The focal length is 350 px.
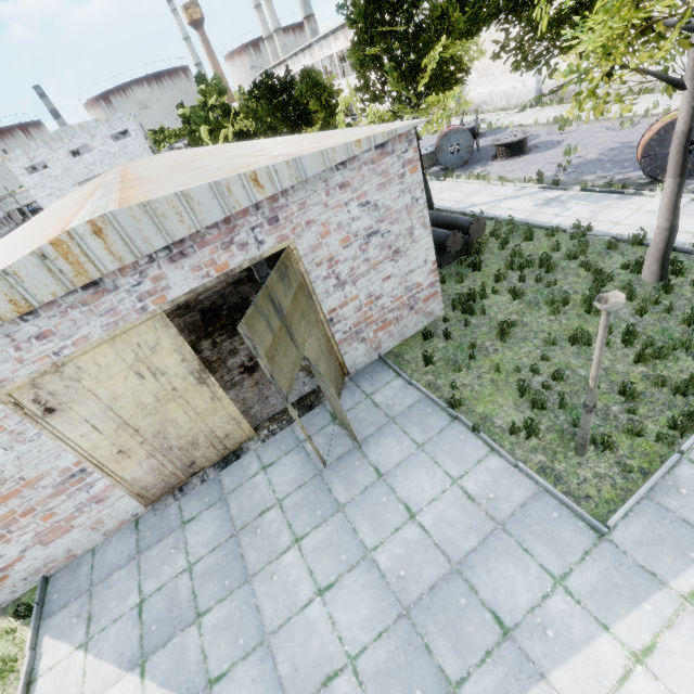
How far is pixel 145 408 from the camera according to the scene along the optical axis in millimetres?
7055

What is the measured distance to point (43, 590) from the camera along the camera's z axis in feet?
23.9

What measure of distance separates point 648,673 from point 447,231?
10675 millimetres

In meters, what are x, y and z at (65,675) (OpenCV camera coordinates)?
(-4.83, 5.63, 5.96)

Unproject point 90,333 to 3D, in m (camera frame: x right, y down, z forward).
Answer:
(-4.45, -0.24, 6.02)

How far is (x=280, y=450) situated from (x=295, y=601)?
3.15 metres

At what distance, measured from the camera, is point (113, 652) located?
6008 millimetres

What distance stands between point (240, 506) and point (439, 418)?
15.5ft

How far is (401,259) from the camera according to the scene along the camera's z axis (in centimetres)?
870

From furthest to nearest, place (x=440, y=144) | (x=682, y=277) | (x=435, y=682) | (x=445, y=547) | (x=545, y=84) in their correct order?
(x=545, y=84) > (x=440, y=144) > (x=682, y=277) > (x=445, y=547) > (x=435, y=682)

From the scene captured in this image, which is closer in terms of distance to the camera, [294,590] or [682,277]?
[294,590]

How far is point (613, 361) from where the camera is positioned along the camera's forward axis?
7363 millimetres

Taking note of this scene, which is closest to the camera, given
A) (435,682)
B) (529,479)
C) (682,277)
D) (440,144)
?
(435,682)

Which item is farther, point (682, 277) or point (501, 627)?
point (682, 277)

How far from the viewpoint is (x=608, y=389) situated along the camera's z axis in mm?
6906

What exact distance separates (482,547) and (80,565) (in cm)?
833

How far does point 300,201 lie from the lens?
22.5ft

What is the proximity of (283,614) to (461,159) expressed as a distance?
73.0ft

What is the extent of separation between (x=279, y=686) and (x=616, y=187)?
17.0 meters

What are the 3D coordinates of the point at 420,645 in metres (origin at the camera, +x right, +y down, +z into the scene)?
(1.02, 4.18, 4.86)

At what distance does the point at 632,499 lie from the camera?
17.3ft

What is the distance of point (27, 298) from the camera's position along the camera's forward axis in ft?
17.1

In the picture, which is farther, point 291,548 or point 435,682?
point 291,548
